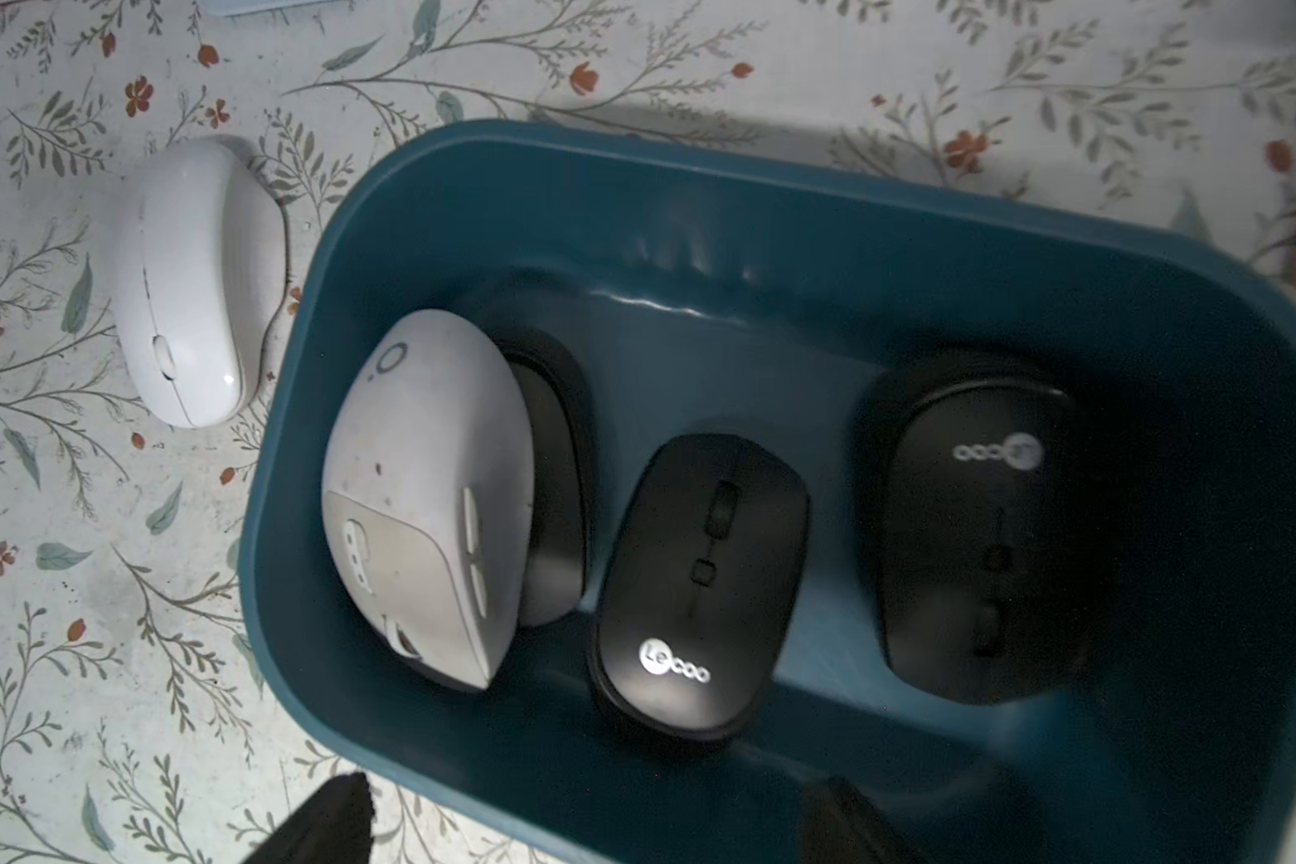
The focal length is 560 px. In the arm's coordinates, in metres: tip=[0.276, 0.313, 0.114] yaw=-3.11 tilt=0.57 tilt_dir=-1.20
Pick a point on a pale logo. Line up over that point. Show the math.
Pale logo: at (657, 659)
Where the gripper would land: (646, 690)
Gap right in the image ≈ 0.003 m
Gap up in the image ≈ 0.008 m
Image right, in the arm's axes = (cos(yaw), sin(yaw)) = (cos(-3.11), sin(-3.11)) = (-1.000, -0.032)
Image up, in the arm's axes = (-sin(yaw), cos(yaw)) = (0.032, -1.000)
Move = gap right × image right + gap up × image up = 0.003 × (-1.000, -0.032) + 0.008 × (0.032, -1.000) = (-0.003, -0.008) m
Goal = tip + move = (0.276, 0.313) + (-0.003, -0.008) = (0.273, 0.305) m
Distance to move = √((-0.003)² + (-0.008)²) = 0.009 m
Already lined up (within 0.02 m)? 0.009 < 0.02, so yes
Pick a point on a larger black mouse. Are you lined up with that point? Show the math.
Larger black mouse: at (982, 527)
Where the gripper would land: (646, 690)
Gap right in the image ≈ 0.090 m
Gap up in the image ≈ 0.045 m
Image right, in the arm's axes = (cos(yaw), sin(yaw)) = (cos(-3.11), sin(-3.11)) = (-1.000, -0.032)
Image up, in the arm's axes = (-sin(yaw), cos(yaw)) = (0.032, -1.000)
Move = gap right × image right + gap up × image up = 0.090 × (-1.000, -0.032) + 0.045 × (0.032, -1.000) = (-0.089, -0.048) m
Goal = tip + move = (0.276, 0.313) + (-0.089, -0.048) = (0.187, 0.265) m
Distance to move = √((-0.089)² + (-0.048)²) = 0.101 m
Lined up (within 0.02 m)? 0.101 ≥ 0.02, so no
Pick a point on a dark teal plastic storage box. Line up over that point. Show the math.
Dark teal plastic storage box: at (680, 164)
Where the gripper would land: (646, 690)
Gap right in the image ≈ 0.013 m
Gap up in the image ≈ 0.126 m
Image right, in the arm's axes = (cos(yaw), sin(yaw)) = (cos(-3.11), sin(-3.11)) = (-1.000, -0.032)
Image up, in the arm's axes = (-sin(yaw), cos(yaw)) = (0.032, -1.000)
Move = gap right × image right + gap up × image up = 0.013 × (-1.000, -0.032) + 0.126 × (0.032, -1.000) = (-0.009, -0.126) m
Goal = tip + move = (0.276, 0.313) + (-0.009, -0.126) = (0.267, 0.187) m
Distance to move = √((-0.009)² + (-0.126)²) = 0.126 m
Already lined up (within 0.02 m)? 0.126 ≥ 0.02, so no
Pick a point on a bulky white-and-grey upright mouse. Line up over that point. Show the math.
Bulky white-and-grey upright mouse: at (424, 502)
Where the gripper would land: (646, 690)
Gap right in the image ≈ -0.050 m
Gap up in the image ≈ 0.050 m
Image right, in the arm's axes = (cos(yaw), sin(yaw)) = (cos(-3.11), sin(-3.11)) = (-1.000, -0.032)
Image up, in the arm's axes = (-sin(yaw), cos(yaw)) = (0.032, -1.000)
Move = gap right × image right + gap up × image up = -0.050 × (-1.000, -0.032) + 0.050 × (0.032, -1.000) = (0.052, -0.048) m
Goal = tip + move = (0.276, 0.313) + (0.052, -0.048) = (0.328, 0.265) m
Distance to move = √(0.052² + (-0.048)²) = 0.071 m
Already lined up (within 0.02 m)? 0.071 ≥ 0.02, so no
